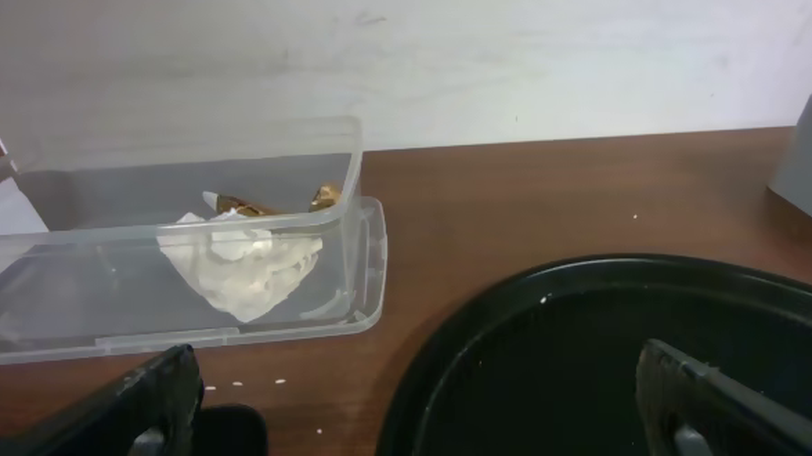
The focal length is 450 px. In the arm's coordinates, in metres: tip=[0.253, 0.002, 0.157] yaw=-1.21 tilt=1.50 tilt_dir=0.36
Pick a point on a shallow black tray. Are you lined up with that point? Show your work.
Shallow black tray: pixel (518, 387)
Spot straight below the gripper: below the picture
Gap right in the picture ≈ 0.054 m
Gap up in the picture ≈ 0.122 m
Picture right, in the arm's axes = (cos(yaw), sin(yaw)) = (cos(-1.21), sin(-1.21)) = (0.353, -0.936)
Picture up, in the arm's axes = (-sin(yaw), cos(yaw)) = (0.936, 0.353)
Move = gap right × picture right + gap up × picture up = 0.054 × (0.353, -0.936) + 0.122 × (0.936, 0.353) = (0.133, -0.007) m
Goal = tip + move = (0.253, 0.002) + (0.133, -0.007) = (0.386, -0.005) m
Length of the move = √(0.133² + (-0.007)²) = 0.133 m
Lined up (within 0.02 m)? 0.133 ≥ 0.02, so no
